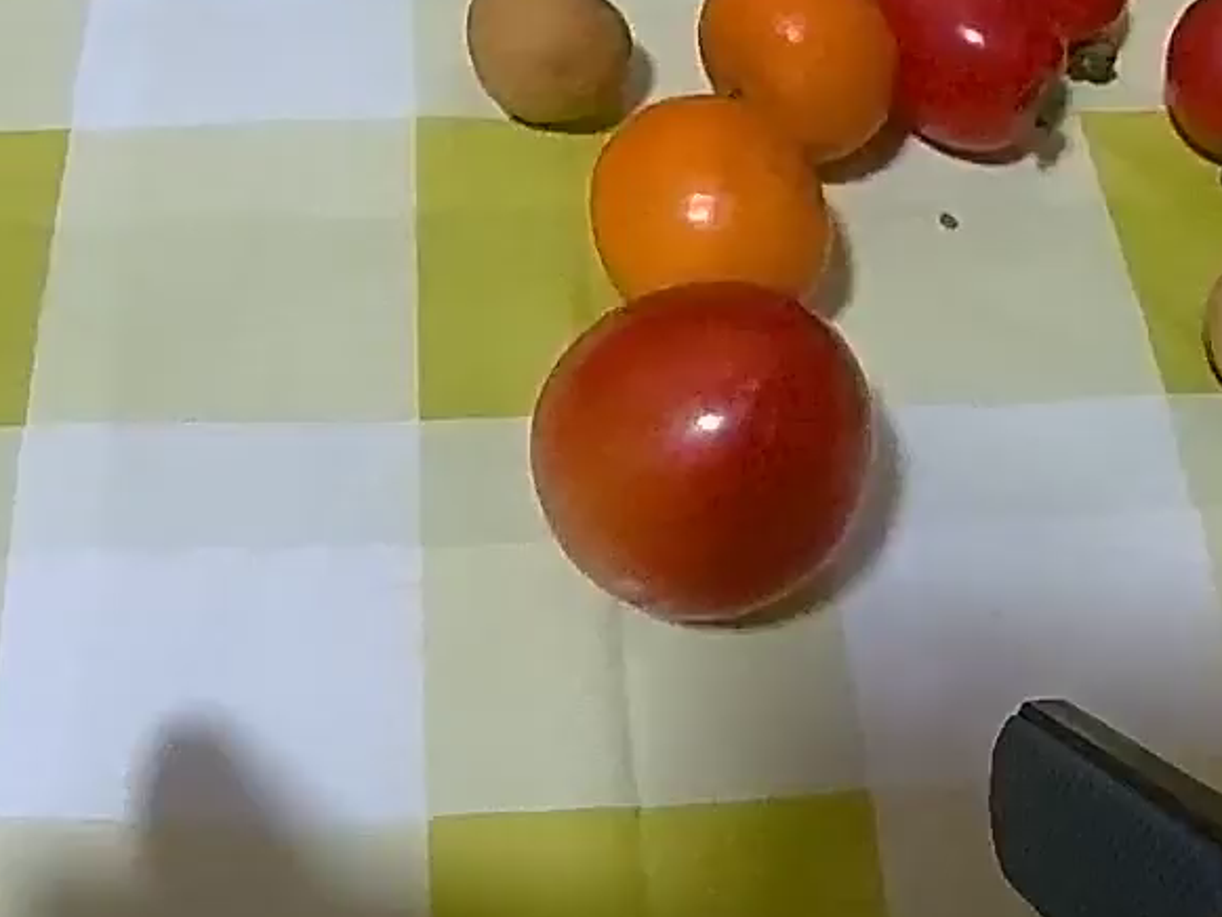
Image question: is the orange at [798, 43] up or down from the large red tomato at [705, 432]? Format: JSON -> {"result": "up"}
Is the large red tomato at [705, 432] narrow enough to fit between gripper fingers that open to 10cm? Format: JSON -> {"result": true}
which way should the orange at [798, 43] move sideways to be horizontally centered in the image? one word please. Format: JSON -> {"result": "left"}
